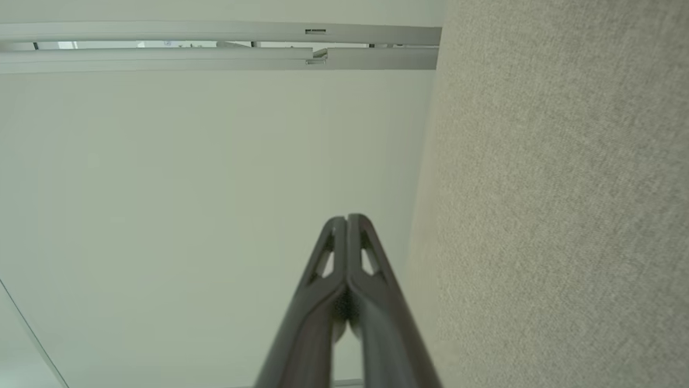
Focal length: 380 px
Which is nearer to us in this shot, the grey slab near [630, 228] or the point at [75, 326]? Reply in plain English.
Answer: The grey slab near [630, 228], by the look of it.
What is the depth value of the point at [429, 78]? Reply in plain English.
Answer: That's 71.4 centimetres.
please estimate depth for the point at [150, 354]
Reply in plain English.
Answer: The point at [150, 354] sits about 99.5 centimetres away.
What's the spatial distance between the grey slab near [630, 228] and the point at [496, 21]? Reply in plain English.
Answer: Just about 16.6 centimetres.
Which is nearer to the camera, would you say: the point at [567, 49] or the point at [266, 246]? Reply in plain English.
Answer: The closer one is the point at [567, 49].
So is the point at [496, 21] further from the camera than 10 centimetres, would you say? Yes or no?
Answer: yes
